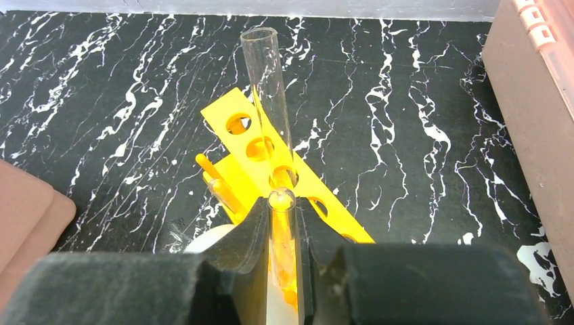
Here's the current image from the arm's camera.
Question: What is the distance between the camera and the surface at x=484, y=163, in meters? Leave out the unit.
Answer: 0.281

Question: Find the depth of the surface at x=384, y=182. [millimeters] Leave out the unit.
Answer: 289

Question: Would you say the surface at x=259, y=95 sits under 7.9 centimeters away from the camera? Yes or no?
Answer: no

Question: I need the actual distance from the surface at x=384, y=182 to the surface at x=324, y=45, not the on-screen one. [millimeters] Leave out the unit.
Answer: 208

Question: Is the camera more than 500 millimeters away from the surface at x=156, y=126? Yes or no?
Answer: no

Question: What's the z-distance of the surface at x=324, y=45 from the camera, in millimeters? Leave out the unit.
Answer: 388

